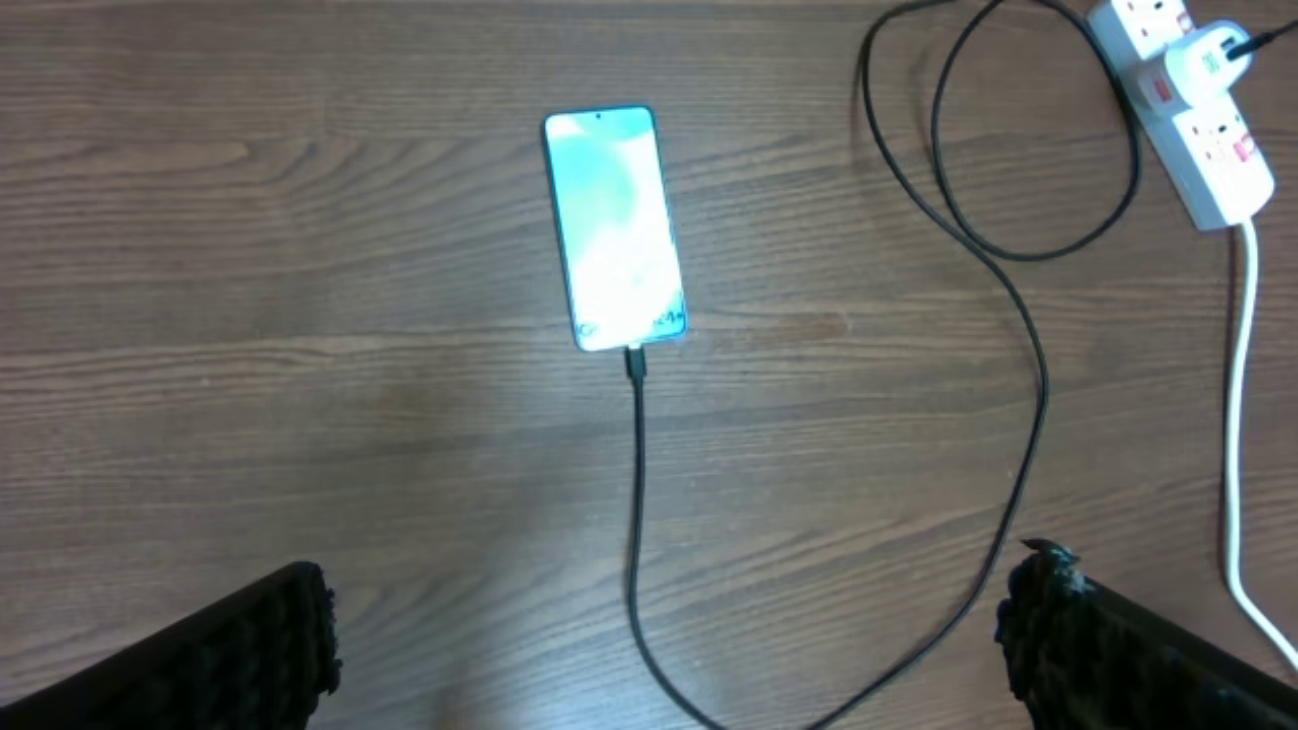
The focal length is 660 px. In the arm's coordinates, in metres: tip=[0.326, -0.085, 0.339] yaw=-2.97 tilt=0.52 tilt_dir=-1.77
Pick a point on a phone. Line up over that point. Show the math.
Phone: at (601, 140)
Where the gripper would land: (537, 431)
Gap right in the picture: about 0.038 m
Gap up in the picture: about 0.193 m
Picture right, in the arm's axes = (cos(yaw), sin(yaw)) = (cos(-2.97), sin(-2.97)) = (-0.985, -0.171)
Picture up, in the arm's axes = (-sin(yaw), cos(yaw)) = (0.171, -0.985)
Move = gap right * picture right + gap up * picture up = 0.038 * (-0.985, -0.171) + 0.193 * (0.171, -0.985) = (-0.004, -0.197) m
New position = tip + move = (0.326, -0.085) + (-0.004, -0.197) = (0.322, -0.282) m
Length of the move = sqrt((-0.004)^2 + (-0.197)^2) = 0.197 m
Already lined up (within 0.02 m)? 0.197 >= 0.02, so no
